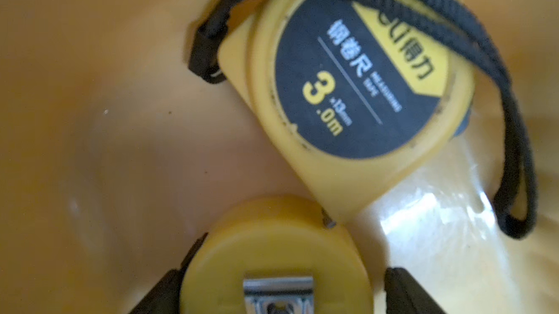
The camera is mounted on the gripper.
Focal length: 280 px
**Question:** Distance from the end of the fingers to the yellow tape measure at 277,294, please. I need it in metres.
**Answer:** 0.017 m

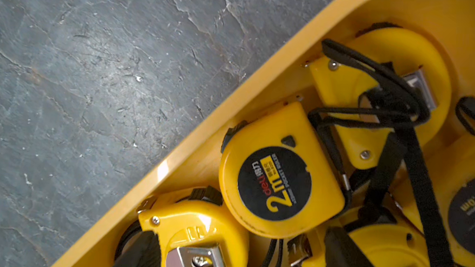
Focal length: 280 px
**Question:** Distance from the end of the fingers to the clip-up tape measure at 197,254, please. I need it in metres.
**Answer:** 0.061 m

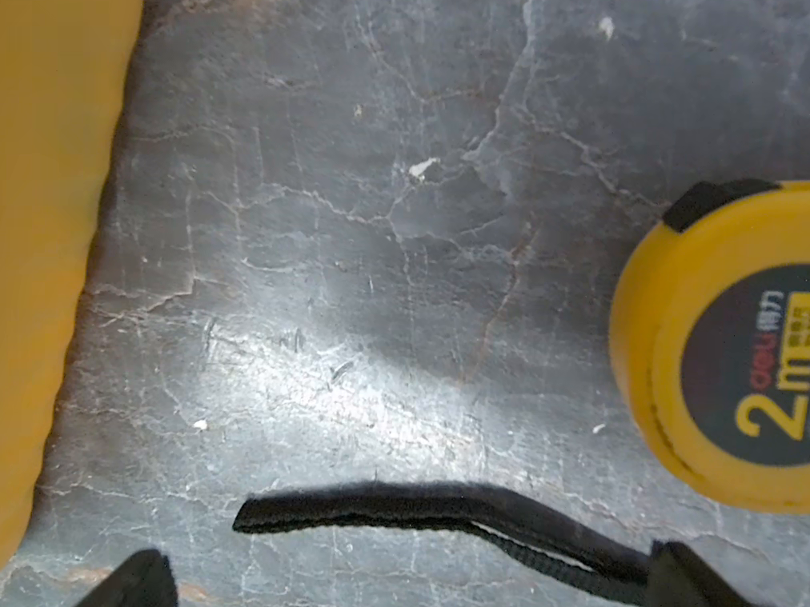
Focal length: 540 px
**Question:** Distance from the end of the fingers to the yellow tape measure at 795,336, please. I need it in metres.
**Answer:** 0.080 m

